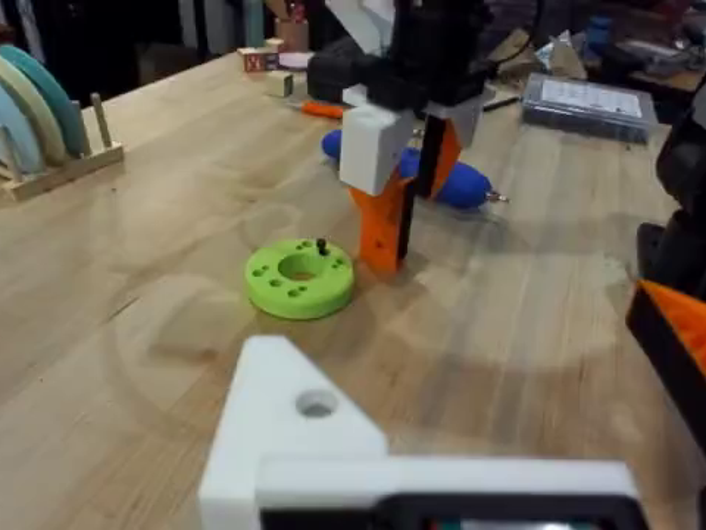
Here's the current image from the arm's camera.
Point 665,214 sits 600 millimetres from the camera.
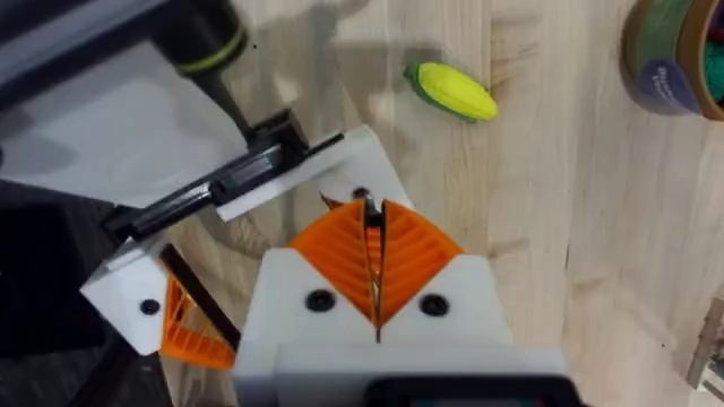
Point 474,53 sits 374 millimetres from the camera.
